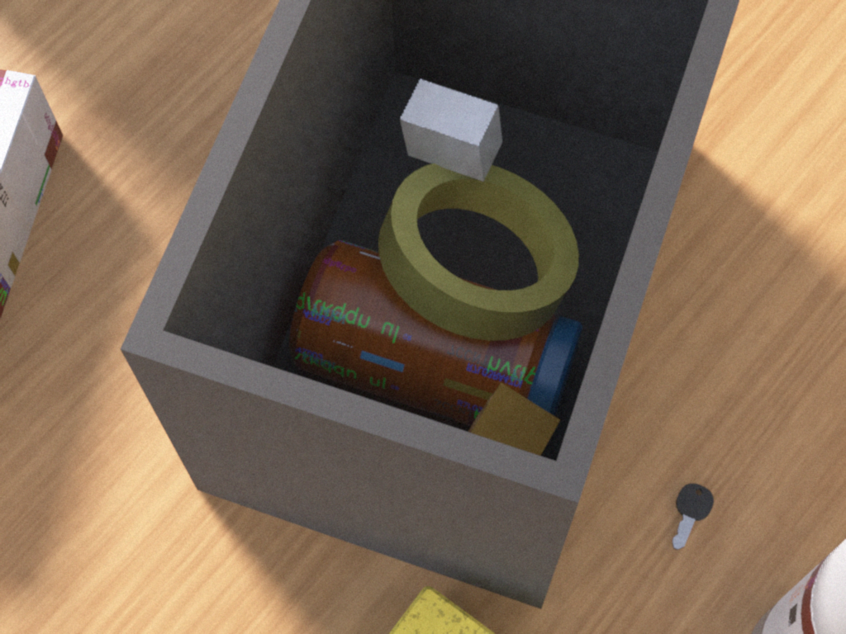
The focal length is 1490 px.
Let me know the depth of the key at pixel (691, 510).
About 81.8 cm

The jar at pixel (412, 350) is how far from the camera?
About 78.1 cm

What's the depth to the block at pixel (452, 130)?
About 76.2 cm

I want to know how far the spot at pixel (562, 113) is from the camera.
About 90.0 cm

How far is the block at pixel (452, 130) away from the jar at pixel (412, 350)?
About 11.6 cm

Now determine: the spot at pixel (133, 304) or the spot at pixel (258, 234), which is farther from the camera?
The spot at pixel (133, 304)

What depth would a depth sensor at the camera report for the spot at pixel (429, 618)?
About 76.1 cm

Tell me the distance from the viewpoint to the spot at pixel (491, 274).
About 87.2 cm

